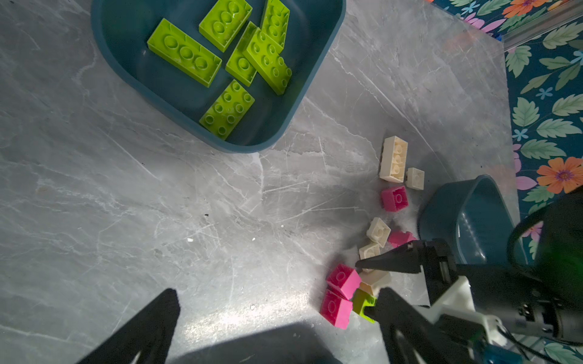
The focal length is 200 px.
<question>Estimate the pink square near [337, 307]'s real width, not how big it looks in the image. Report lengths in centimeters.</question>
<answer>Maybe 3.6 centimeters.</answer>
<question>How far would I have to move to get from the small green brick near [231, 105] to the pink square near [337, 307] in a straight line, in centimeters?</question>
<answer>Approximately 26.4 centimeters.</answer>
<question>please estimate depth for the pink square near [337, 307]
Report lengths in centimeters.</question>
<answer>Somewhere near 25.8 centimeters.</answer>
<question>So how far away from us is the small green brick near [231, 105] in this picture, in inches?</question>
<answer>Estimated at 9.0 inches.</answer>
